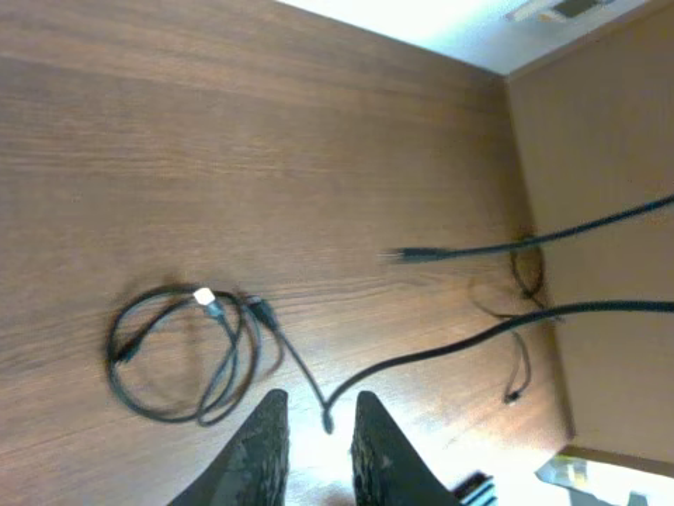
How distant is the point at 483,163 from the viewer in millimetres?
905

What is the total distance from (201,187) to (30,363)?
235 millimetres

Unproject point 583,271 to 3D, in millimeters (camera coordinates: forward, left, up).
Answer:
(937, -506, -39)

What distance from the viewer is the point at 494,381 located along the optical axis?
80.9cm

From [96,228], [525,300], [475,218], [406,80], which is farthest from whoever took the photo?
[525,300]

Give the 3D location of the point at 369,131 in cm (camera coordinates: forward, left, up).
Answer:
(70.2, -5.1, 18.7)

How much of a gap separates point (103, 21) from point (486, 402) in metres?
0.77

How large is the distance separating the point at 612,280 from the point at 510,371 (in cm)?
28.3

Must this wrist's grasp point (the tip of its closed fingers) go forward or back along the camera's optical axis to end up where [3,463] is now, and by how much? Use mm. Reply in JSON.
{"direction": "forward", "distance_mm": 259}

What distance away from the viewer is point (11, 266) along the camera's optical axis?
14.95 inches

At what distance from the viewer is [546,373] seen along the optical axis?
932mm

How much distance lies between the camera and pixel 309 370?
21.95 inches

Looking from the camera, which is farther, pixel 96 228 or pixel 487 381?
pixel 487 381

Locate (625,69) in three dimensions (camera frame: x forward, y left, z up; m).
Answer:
(0.864, -0.548, 0.348)

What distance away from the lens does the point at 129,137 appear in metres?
0.46

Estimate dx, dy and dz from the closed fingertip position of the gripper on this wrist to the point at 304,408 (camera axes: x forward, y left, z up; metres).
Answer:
(0.449, 0.037, -0.152)

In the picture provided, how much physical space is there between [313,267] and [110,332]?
25.3 centimetres

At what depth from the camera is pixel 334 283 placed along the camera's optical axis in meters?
0.61

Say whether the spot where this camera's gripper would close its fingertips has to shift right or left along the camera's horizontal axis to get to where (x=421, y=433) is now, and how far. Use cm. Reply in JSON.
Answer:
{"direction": "right", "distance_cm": 12.7}

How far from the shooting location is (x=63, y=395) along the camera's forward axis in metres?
0.39

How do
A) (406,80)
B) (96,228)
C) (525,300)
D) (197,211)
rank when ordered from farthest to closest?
(525,300)
(406,80)
(197,211)
(96,228)

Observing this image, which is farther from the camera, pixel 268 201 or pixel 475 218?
pixel 475 218

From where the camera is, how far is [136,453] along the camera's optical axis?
0.42m

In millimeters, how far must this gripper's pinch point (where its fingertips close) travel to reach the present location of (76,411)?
388

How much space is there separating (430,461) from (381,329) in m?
0.21

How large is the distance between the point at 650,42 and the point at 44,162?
98.9 centimetres

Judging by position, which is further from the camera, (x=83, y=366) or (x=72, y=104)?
(x=72, y=104)
